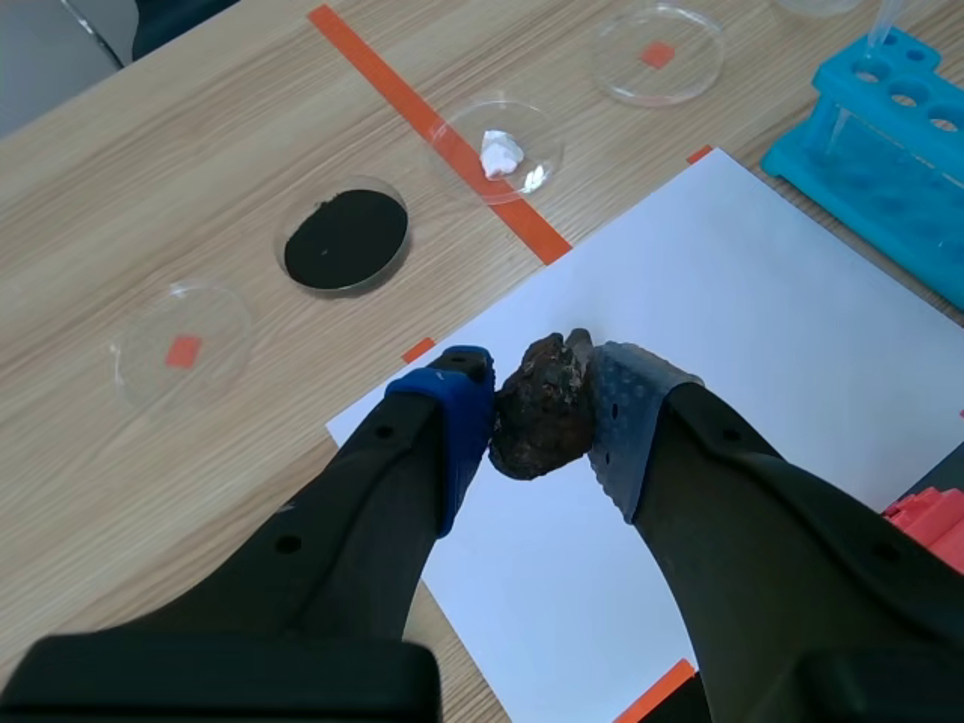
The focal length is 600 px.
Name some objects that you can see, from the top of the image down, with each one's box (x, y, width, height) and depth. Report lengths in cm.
- clear petri dish: [592, 3, 133, 104], 41.2 cm
- blue test tube rack: [762, 27, 202, 282], 33.9 cm
- red plastic object: [640, 41, 35, 28], 41.2 cm
- clear petri dish: [429, 96, 136, 109], 39.4 cm
- crumpled white paper: [480, 130, 44, 49], 37.8 cm
- white paper sheet: [425, 151, 539, 572], 27.5 cm
- black powder: [285, 190, 123, 101], 38.0 cm
- clear petri dish: [111, 280, 141, 131], 36.6 cm
- red plastic object: [166, 334, 36, 35], 36.3 cm

